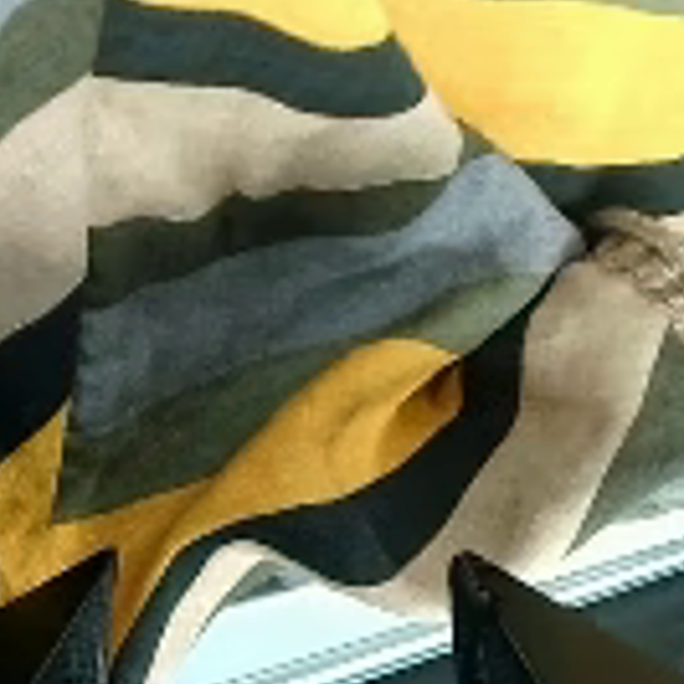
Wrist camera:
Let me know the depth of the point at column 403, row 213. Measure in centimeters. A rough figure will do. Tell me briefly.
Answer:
Somewhere near 21 centimetres.
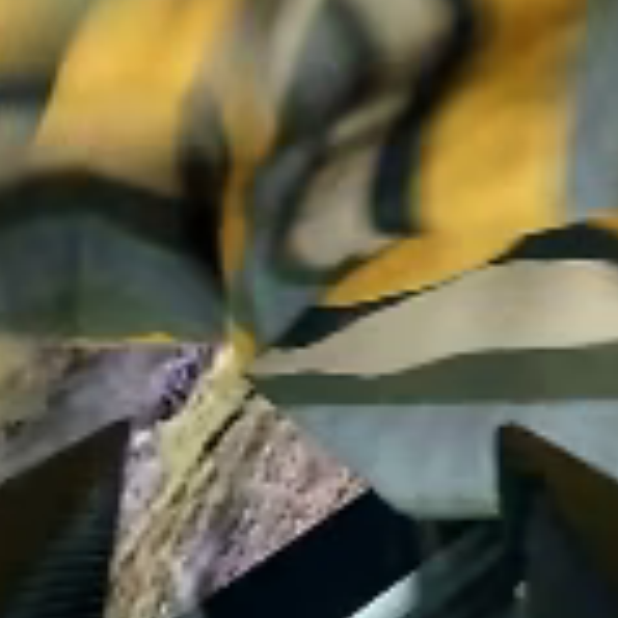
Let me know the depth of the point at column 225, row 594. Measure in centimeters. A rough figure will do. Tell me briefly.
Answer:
Somewhere near 43 centimetres.
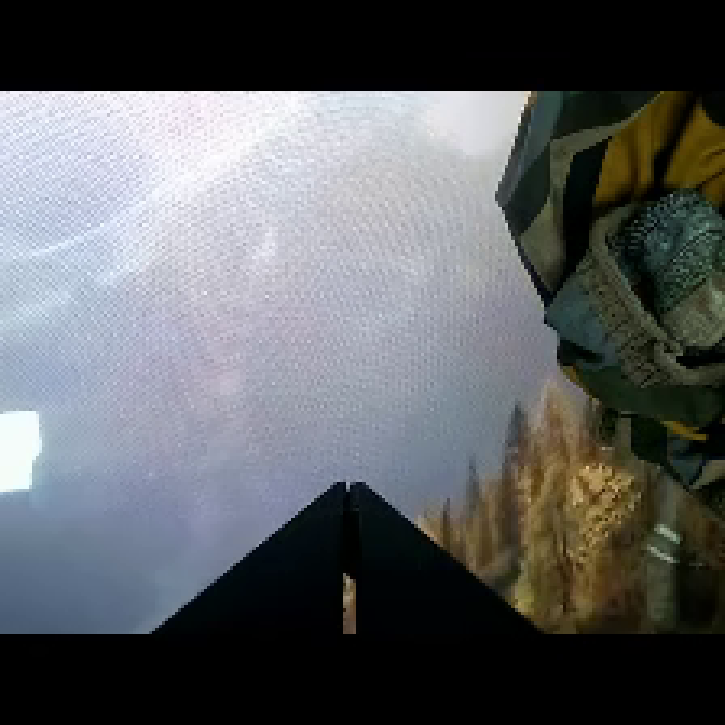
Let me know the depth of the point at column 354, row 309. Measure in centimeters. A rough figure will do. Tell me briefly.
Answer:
Somewhere near 32 centimetres.
